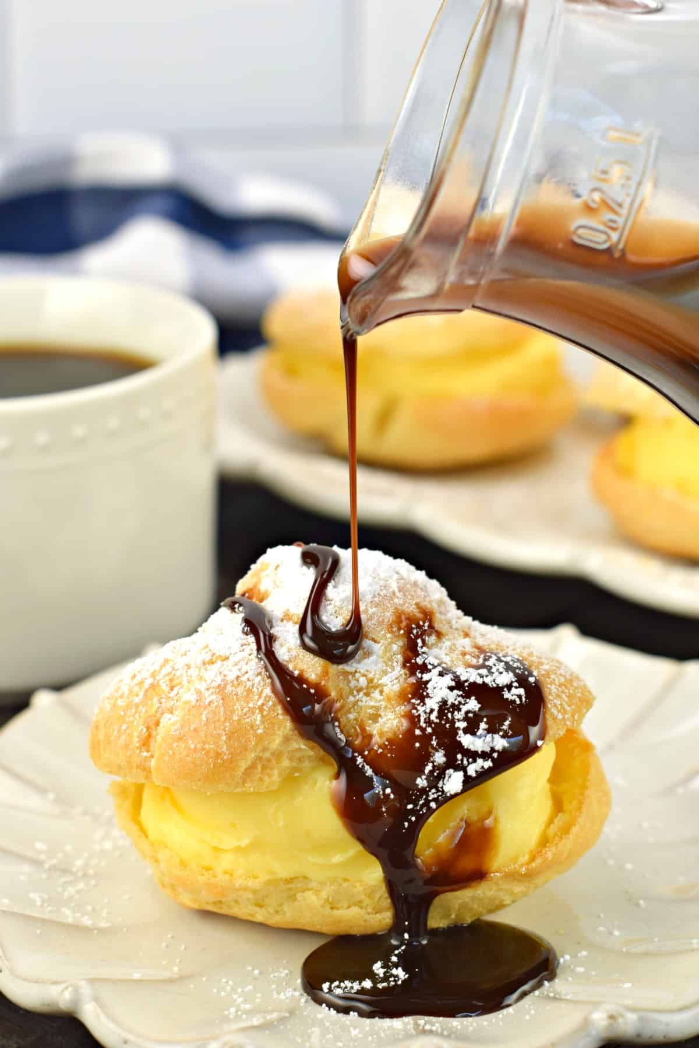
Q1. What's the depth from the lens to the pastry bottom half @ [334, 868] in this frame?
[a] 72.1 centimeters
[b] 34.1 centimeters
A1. b

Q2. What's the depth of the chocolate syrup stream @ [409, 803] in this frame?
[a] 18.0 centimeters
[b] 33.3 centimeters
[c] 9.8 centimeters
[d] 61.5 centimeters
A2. b

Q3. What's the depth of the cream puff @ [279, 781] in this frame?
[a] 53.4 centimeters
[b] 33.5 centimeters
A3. b

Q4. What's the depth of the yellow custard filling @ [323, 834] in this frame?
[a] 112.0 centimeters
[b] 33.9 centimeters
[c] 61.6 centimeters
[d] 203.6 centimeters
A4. b

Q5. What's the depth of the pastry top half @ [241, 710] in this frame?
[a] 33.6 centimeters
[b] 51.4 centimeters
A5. a

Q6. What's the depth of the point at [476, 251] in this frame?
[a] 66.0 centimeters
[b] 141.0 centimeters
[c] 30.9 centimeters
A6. c

